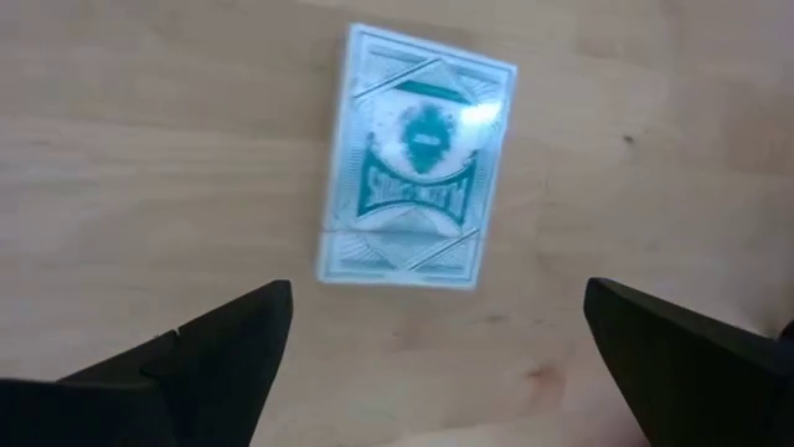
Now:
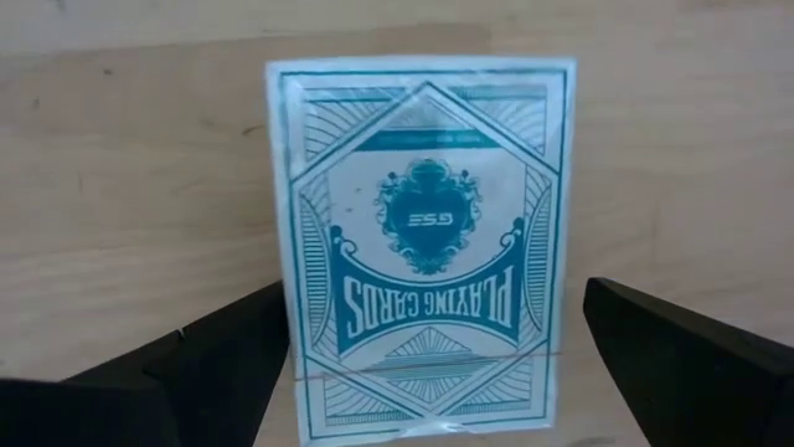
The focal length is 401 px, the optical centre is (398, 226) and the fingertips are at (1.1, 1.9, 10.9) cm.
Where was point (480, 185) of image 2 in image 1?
[456, 125]
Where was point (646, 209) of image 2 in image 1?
[542, 167]
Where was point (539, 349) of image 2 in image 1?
[473, 235]
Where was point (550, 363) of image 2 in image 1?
[478, 245]
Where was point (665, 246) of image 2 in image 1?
[550, 193]
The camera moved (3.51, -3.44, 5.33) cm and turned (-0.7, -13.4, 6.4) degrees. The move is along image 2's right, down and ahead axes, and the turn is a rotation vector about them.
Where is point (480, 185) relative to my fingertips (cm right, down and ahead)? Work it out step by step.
Same point in image 1: (456, 125)
Lens distortion: small
Corrected for the turn = (456, 125) rotated by (0.7, 13.4, -6.4) degrees = (544, 102)
Disparity in y = 102 − 185 = -83 px
Pixels from centre = 102 − 226 = -124 px
Depth = (focal length × move down − pixels from centre × move ahead) / disparity = (401 × (-3.44) − (-124) × 5.33) / (-83) = (-1379.44 − (-660.92)) / (-83) = -718.52 / (-83) = 8.7 cm
Right of the camera = (x − centre x) × depth / focal length = (480 − 398) × 8.7 / 401 = 1.8 cm
Down from the camera = (y − centre y) × depth / focal length = (185 − 226) × 8.7 / 401 = -0.9 cm
From the fingertips = (right, down, depth) − fingertips = (1.8, -0.9, 8.7) − (1.1, 1.9, 10.9) = (0.7, -2.8, -2.2) cm
Is that point where the fingertips would close? no
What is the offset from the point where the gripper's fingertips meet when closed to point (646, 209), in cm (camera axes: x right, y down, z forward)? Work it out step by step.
Same point in image 1: (542, 167)
Lens distortion: small
Corrected for the turn = (542, 167) rotated by (0.7, 13.4, -6.4) degrees = (651, 131)
Disparity in y = 131 − 209 = -78 px
Pixels from centre = 131 − 226 = -95 px
Depth = (focal length × move down − pixels from centre × move ahead) / disparity = (401 × (-3.44) − (-95) × 5.33) / (-78) = (-1379.44 − (-506.35)) / (-78) = -873.09 / (-78) = 11.2 cm
Right of the camera = (x − centre x) × depth / focal length = (646 − 398) × 11.2 / 401 = 6.9 cm
Down from the camera = (y − centre y) × depth / focal length = (209 − 226) × 11.2 / 401 = -0.5 cm
From the fingertips = (right, down, depth) − fingertips = (6.9, -0.5, 11.2) − (1.1, 1.9, 10.9) = (5.8, -2.4, 0.3) cm
Is that point where the fingertips would close? no
